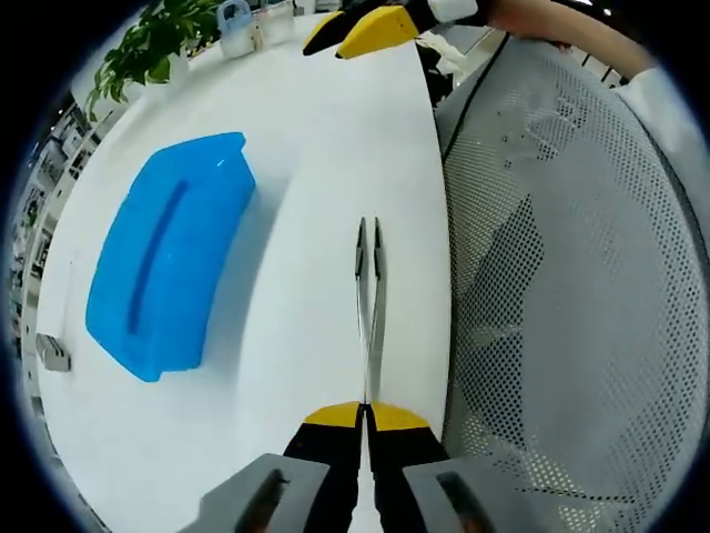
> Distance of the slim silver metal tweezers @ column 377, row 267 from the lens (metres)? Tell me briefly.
About 0.146 m from the camera.
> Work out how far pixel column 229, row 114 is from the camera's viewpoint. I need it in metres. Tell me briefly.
Looks like 0.200 m.
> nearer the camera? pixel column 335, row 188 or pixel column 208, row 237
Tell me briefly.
Pixel column 208, row 237, I think.
